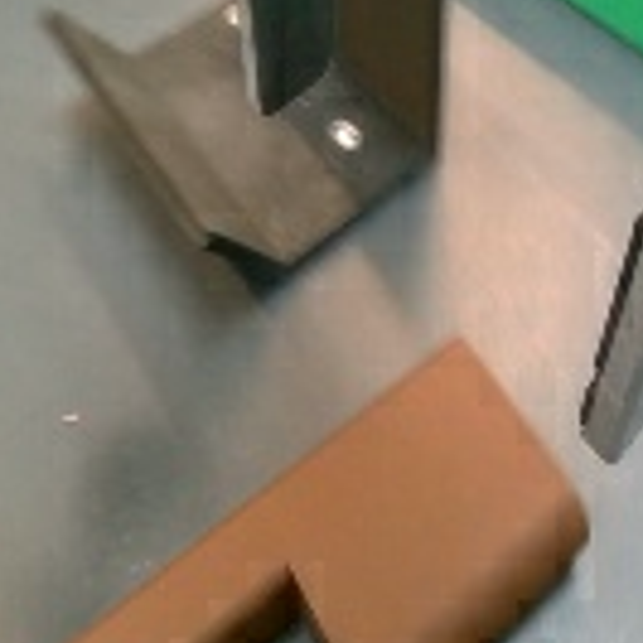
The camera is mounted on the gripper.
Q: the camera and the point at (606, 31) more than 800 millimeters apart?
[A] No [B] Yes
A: [A]
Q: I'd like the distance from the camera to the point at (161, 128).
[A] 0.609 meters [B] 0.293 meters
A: [B]
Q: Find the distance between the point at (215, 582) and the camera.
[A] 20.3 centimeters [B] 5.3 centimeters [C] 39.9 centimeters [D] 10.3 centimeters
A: [A]
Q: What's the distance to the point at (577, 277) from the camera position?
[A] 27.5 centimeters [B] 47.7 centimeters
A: [A]
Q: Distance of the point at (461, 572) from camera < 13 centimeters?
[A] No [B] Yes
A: [A]
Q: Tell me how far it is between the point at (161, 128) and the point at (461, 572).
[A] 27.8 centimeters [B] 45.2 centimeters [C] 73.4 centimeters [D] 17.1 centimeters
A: [D]
